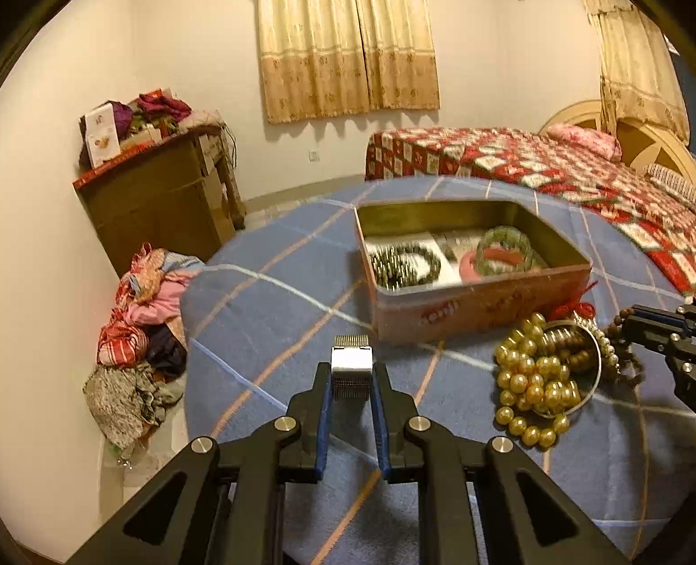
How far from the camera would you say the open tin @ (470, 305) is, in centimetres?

The range from the camera to the open tin @ (470, 305) is 17.4 centimetres.

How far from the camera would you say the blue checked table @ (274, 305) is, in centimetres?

The range from the camera to the blue checked table @ (274, 305) is 23.0 centimetres.

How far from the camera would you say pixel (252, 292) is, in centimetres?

The range from the camera to pixel (252, 292) is 24.5 centimetres.

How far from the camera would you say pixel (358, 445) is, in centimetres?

The range from the camera to pixel (358, 445) is 12.8 centimetres.

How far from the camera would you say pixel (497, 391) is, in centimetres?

The range from the camera to pixel (497, 391) is 14.9 centimetres.

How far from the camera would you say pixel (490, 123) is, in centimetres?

The range from the camera to pixel (490, 123) is 234.8 centimetres.

